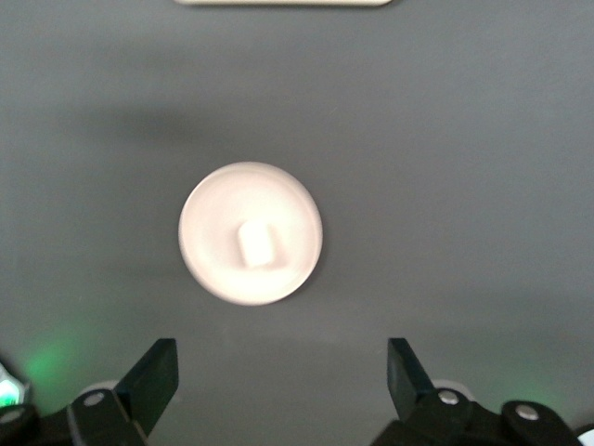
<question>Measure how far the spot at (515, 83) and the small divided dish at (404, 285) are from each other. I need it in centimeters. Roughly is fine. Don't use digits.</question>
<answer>Not found</answer>
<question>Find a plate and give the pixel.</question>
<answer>(213, 250)</answer>
